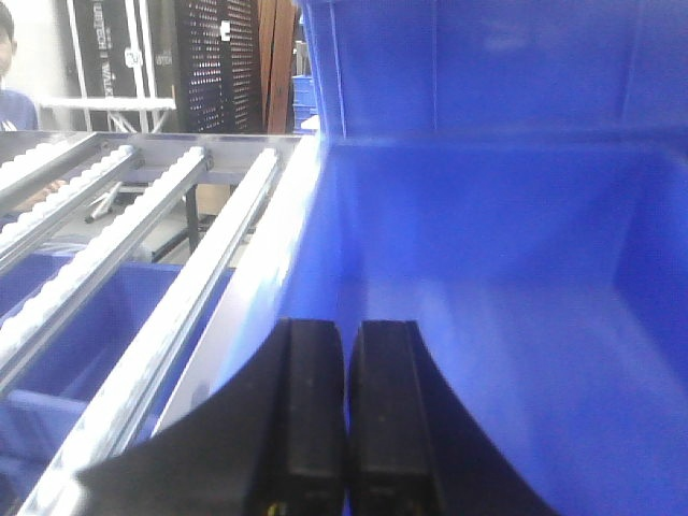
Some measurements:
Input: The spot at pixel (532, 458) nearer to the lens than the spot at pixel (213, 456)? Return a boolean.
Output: False
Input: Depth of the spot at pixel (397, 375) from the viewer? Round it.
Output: 9 centimeters
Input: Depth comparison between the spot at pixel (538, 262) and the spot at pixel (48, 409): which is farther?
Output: The spot at pixel (48, 409)
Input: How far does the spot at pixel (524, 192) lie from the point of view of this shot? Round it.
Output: 56 centimeters
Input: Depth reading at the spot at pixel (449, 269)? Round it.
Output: 60 centimeters
